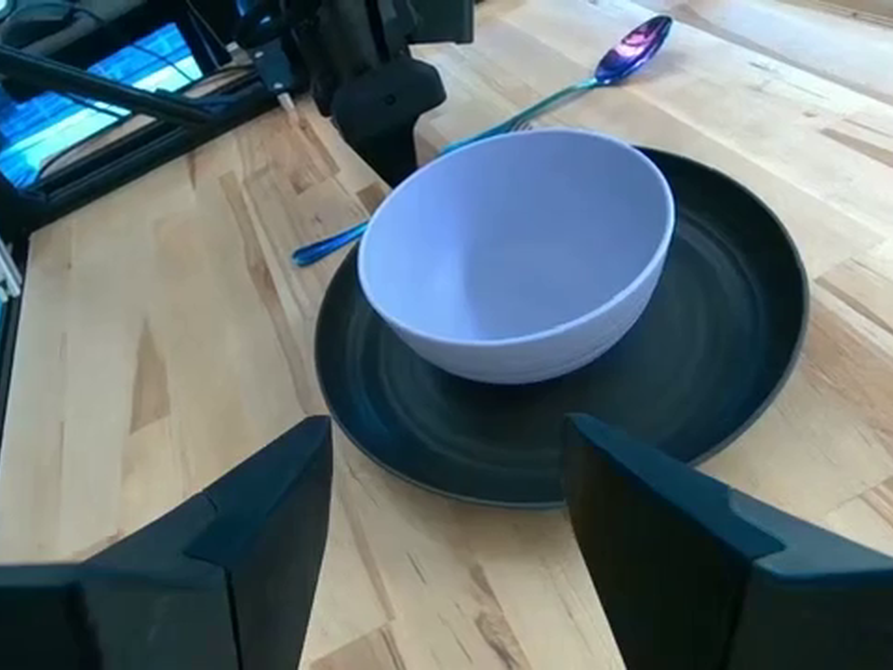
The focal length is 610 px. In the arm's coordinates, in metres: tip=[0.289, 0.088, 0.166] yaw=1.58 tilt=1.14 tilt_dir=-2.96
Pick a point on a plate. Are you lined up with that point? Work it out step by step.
Plate: pixel (685, 382)
Where the gripper would land if lowered vertically: below the picture
Error right in the picture ≈ 0.074 m
Error up in the picture ≈ 0.126 m
Picture right, in the arm's axes = (cos(yaw), sin(yaw)) = (cos(1.58), sin(1.58)) = (-0.009, 1.000)
Picture up, in the arm's axes = (-sin(yaw), cos(yaw)) = (-1.000, -0.009)
Move = error right × picture right + error up × picture up = 0.074 × (-0.009, 1.000) + 0.126 × (-1.000, -0.009) = (-0.127, 0.073) m
Goal = tip + move = (0.289, 0.088) + (-0.127, 0.073) = (0.162, 0.161) m
Distance to move = √((-0.127)² + 0.073²) = 0.146 m
Lined up (within 0.02 m)? 0.146 ≥ 0.02, so no
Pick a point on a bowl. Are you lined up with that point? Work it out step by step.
Bowl: pixel (516, 242)
Where the gripper would land if lowered vertically: below the picture
Error right in the picture ≈ 0.009 m
Error up in the picture ≈ 0.228 m
Picture right, in the arm's axes = (cos(yaw), sin(yaw)) = (cos(1.58), sin(1.58)) = (-0.009, 1.000)
Picture up, in the arm's axes = (-sin(yaw), cos(yaw)) = (-1.000, -0.009)
Move = error right × picture right + error up × picture up = 0.009 × (-0.009, 1.000) + 0.228 × (-1.000, -0.009) = (-0.228, 0.007) m
Goal = tip + move = (0.289, 0.088) + (-0.228, 0.007) = (0.061, 0.095) m
Distance to move = √((-0.228)² + 0.007²) = 0.228 m
Lined up (within 0.02 m)? 0.228 ≥ 0.02, so no
